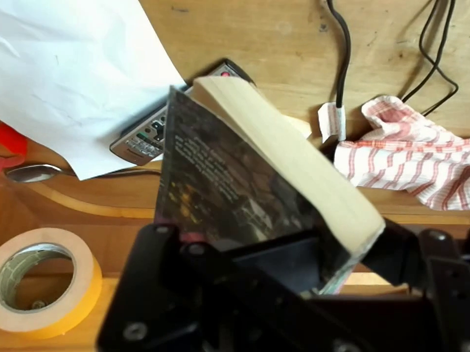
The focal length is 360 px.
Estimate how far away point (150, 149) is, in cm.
44.0
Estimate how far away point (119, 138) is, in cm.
43.0
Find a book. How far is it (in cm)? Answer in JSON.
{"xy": [254, 188], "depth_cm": 15.8}
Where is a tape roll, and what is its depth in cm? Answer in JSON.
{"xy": [45, 243], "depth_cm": 42.6}
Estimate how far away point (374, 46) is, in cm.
34.9
